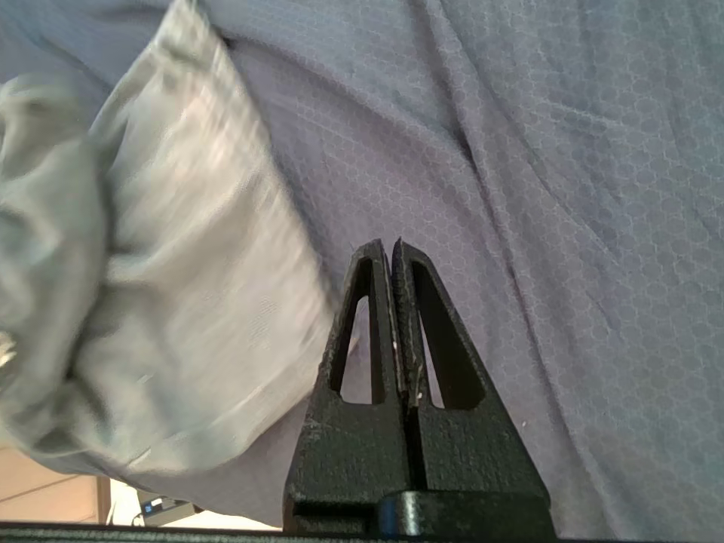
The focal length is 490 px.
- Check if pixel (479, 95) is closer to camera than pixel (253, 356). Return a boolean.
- true
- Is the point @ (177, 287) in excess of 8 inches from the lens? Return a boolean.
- true
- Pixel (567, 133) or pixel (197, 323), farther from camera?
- pixel (197, 323)
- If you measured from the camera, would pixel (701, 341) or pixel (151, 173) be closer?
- pixel (701, 341)
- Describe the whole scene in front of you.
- My black gripper, with its two fingers together, is pointing over a wrinkled blue-grey fabric with a faint honeycomb pattern. A lighter grey piece of cloth lies crumpled on the left. In the bottom left corner, past the edge of the fabric, there is a tan surface and a small grey and black object.
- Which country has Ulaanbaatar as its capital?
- Mongolia
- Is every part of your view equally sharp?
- No, the light grey cloth on the left looks blurred, while the gripper is clearer.
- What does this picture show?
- It shows a black gripper above a wrinkled, patterned blue-grey fabric, with a crumpled light grey cloth on the left.
